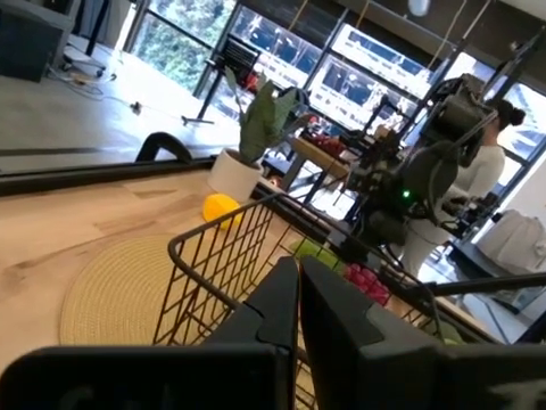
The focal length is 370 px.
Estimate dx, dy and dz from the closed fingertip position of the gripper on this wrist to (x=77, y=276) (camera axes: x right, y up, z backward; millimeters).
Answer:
(-194, -48, -235)

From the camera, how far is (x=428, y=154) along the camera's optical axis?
0.48 m

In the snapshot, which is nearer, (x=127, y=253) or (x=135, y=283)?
(x=135, y=283)

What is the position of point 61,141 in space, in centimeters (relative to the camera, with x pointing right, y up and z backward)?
(-146.5, 43.7, -250.1)

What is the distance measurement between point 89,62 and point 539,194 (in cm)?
478.3

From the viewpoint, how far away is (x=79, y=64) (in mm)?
3844

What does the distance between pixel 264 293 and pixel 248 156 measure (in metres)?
0.65

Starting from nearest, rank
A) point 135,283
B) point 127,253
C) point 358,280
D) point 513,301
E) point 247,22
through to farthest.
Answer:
point 135,283
point 127,253
point 358,280
point 513,301
point 247,22

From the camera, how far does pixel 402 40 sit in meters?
3.91

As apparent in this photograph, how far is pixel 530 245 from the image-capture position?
3.01 m

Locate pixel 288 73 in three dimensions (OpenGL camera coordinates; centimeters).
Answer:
(16.5, 145.7, -410.7)

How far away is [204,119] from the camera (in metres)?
4.52

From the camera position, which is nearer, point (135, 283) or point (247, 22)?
point (135, 283)

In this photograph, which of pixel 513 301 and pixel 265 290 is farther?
pixel 513 301

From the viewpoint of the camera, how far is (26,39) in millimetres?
2928

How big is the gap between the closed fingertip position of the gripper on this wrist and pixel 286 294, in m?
0.03

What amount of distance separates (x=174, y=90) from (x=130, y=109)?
811 millimetres

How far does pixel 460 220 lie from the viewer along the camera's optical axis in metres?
1.93

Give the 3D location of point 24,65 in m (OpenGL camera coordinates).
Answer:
(-2.094, 1.172, -3.020)

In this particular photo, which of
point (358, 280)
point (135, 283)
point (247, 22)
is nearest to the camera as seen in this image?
point (135, 283)

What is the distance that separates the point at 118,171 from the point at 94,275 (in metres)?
0.23

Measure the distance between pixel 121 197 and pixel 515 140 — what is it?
4251 millimetres

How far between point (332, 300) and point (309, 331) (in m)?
0.02

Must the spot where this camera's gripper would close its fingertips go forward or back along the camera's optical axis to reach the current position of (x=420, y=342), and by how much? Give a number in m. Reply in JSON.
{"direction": "back", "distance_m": 0.053}

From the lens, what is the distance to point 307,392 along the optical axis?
0.37m

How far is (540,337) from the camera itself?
2.182ft

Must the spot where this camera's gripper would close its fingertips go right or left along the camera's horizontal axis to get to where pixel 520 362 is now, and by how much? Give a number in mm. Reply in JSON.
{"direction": "right", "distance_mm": 17}
